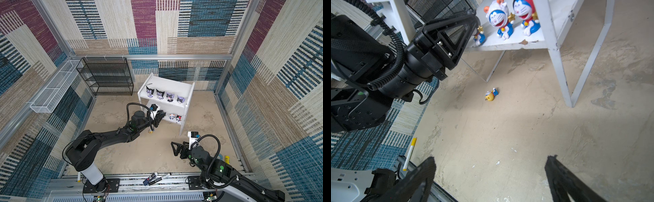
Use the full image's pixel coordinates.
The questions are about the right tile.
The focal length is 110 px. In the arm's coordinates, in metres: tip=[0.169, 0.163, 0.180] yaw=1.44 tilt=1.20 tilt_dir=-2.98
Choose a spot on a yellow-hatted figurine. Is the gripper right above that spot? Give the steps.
Yellow-hatted figurine: pixel (490, 95)
Going straight down, the gripper lands at: (545, 177)
Offset right in the picture ≈ -0.101 m
Offset up in the picture ≈ 0.207 m
Picture right, in the arm's axes = (cos(yaw), sin(yaw)) = (cos(1.44), sin(1.44)) = (0.130, 0.991)
Picture up, in the arm's axes = (-sin(yaw), cos(yaw)) = (-0.991, 0.130)
Move = offset right * picture right + offset up * picture up = -0.101 * (0.130, 0.991) + 0.207 * (-0.991, 0.130) = (-0.218, -0.073) m
New position = tip + move = (0.169, 0.163) + (-0.218, -0.073) = (-0.049, 0.090) m
Distance to move = sqrt((-0.218)^2 + (-0.073)^2) = 0.230 m
Lined up (within 0.02 m)? 0.230 >= 0.02, so no
